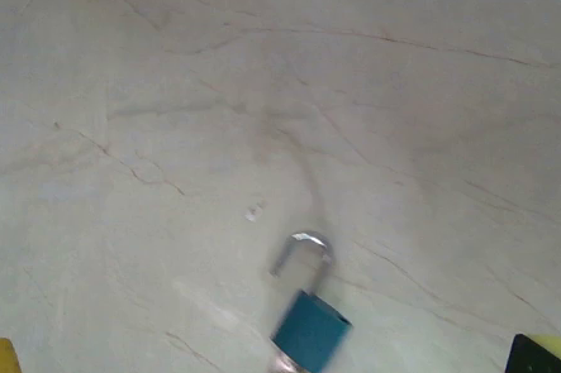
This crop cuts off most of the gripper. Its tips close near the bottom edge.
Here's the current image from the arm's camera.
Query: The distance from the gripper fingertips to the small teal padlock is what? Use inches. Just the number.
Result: 4.3
